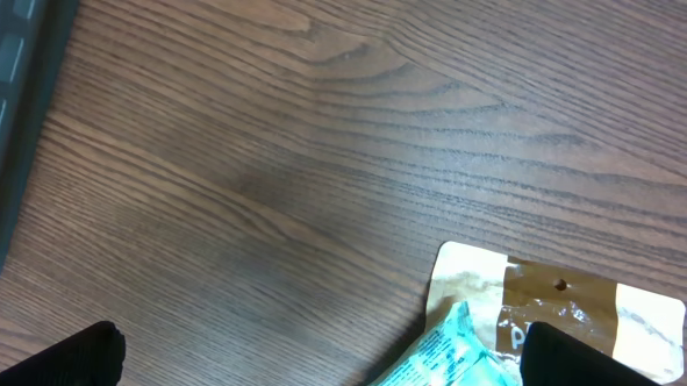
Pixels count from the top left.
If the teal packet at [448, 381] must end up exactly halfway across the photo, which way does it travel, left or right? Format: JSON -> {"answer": "left"}
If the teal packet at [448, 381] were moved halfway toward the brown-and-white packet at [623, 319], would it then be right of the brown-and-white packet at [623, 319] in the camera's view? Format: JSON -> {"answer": "no"}
